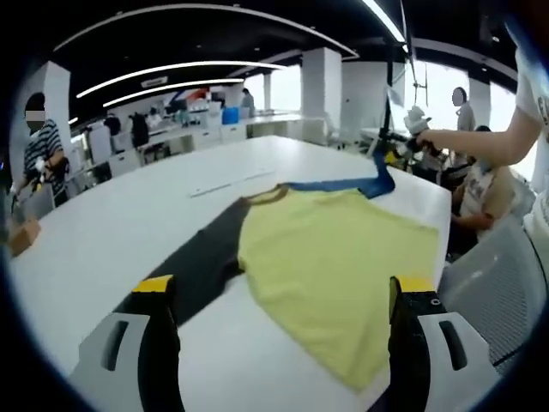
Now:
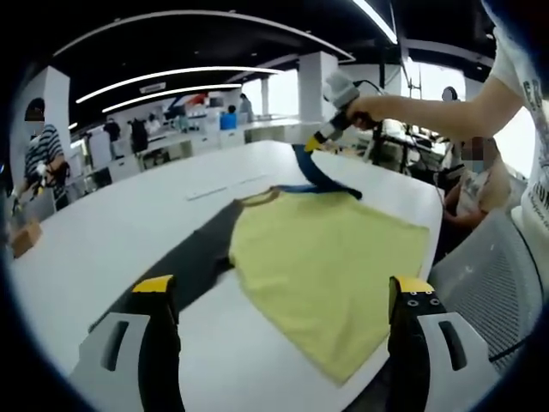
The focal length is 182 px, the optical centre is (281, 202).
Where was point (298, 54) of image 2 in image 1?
[302, 50]
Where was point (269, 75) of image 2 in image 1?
[272, 70]
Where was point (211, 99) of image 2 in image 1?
[212, 93]
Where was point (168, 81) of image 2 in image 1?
[170, 76]
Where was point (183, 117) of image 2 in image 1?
[184, 111]
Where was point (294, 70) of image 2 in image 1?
[297, 66]
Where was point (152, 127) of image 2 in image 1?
[153, 121]
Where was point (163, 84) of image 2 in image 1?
[165, 78]
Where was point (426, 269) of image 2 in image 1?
[438, 271]
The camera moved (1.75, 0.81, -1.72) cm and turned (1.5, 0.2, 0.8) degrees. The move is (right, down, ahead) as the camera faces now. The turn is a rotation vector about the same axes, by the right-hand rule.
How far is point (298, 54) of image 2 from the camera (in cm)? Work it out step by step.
Match in image 1: (302, 50)
Lens distortion: too large to triangulate
Depth by eye ≈ 346.5 cm
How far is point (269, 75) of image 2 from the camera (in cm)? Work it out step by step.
Match in image 1: (272, 70)
Lens distortion: too large to triangulate
Depth by eye ≈ 484.9 cm
